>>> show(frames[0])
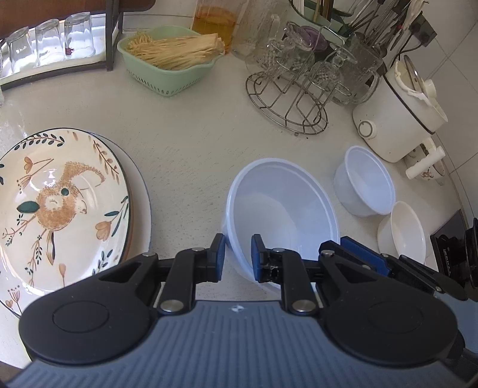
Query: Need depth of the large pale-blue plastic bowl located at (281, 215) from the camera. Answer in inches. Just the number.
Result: 8.7
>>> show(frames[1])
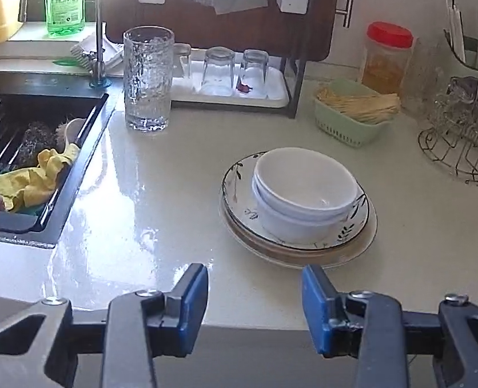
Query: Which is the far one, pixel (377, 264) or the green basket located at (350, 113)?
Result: green basket located at (350, 113)
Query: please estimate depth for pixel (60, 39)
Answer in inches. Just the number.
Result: 33.1
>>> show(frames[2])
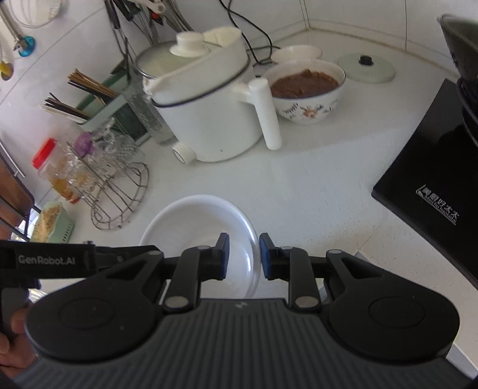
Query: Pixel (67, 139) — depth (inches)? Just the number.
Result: 15.5
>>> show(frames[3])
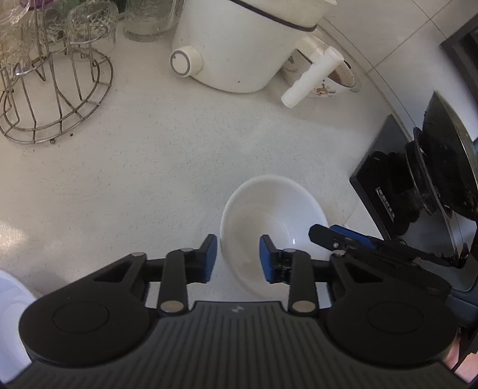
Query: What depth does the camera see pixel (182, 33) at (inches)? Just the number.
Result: 9.0
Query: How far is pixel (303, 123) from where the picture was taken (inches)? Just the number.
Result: 13.3
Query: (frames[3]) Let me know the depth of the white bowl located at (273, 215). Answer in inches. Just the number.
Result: 8.8
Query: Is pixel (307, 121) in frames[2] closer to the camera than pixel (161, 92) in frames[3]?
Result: no
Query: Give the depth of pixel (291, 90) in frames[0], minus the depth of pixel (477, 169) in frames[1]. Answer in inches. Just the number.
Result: -11.6
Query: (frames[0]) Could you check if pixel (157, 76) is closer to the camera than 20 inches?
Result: yes
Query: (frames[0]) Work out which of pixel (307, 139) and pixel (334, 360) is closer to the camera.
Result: pixel (334, 360)
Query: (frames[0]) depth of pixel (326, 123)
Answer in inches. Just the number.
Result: 15.7
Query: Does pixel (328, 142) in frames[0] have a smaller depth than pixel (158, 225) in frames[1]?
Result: yes
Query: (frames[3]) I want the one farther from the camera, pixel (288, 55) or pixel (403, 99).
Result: pixel (403, 99)
